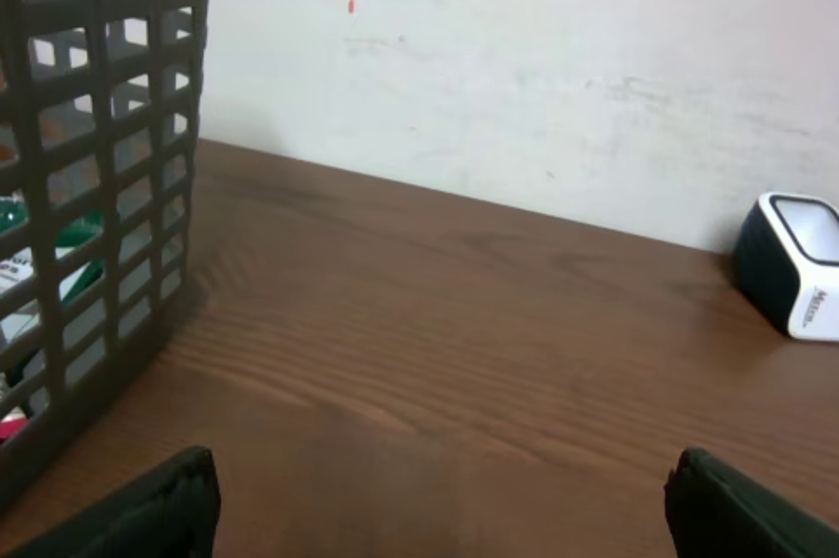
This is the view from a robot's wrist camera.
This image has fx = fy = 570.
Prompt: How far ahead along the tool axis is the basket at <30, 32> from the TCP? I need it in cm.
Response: 11.4

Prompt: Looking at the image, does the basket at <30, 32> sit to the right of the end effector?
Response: Nope

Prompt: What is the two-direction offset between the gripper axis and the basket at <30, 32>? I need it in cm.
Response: 12.3 left; 6.5 up

